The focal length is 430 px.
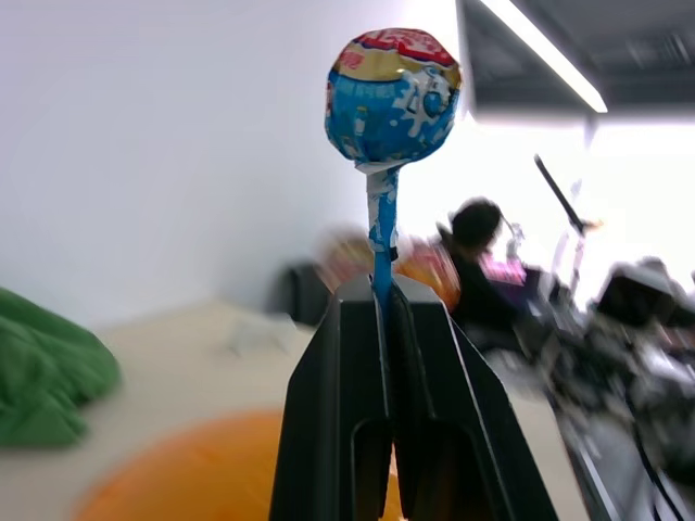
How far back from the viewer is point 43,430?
423 millimetres

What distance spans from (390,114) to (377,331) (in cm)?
5.2

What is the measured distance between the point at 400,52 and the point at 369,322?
0.211ft

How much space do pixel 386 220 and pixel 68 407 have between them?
0.49 metres

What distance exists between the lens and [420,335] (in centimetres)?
6.8

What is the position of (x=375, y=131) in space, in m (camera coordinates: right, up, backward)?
(0.007, 0.030, -0.098)

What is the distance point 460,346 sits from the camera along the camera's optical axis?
0.220 feet

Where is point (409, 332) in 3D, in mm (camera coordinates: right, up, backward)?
(10, -11, -69)

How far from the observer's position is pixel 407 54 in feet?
0.32

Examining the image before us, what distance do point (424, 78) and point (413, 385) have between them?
68 millimetres

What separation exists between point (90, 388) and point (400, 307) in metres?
0.55

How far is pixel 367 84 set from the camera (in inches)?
3.81

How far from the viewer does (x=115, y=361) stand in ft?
1.91

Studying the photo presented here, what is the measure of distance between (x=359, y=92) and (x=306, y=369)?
64 mm

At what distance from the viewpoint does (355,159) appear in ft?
0.34

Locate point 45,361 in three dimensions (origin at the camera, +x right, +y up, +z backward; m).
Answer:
(-0.335, -0.110, -0.476)

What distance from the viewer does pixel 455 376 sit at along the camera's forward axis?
62 millimetres

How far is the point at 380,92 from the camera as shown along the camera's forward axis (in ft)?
0.31
